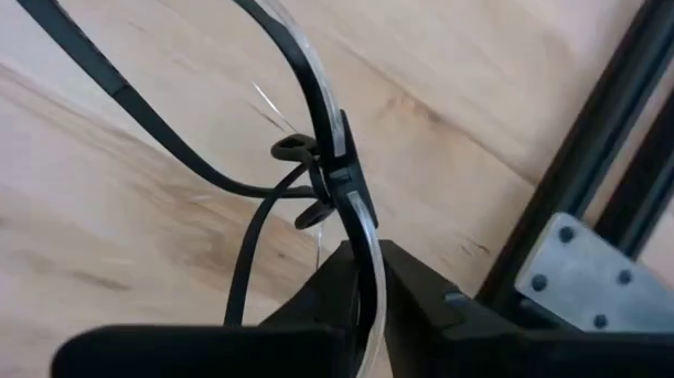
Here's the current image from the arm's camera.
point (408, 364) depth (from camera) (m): 0.074
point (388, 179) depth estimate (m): 0.186
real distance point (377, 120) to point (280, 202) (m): 0.063
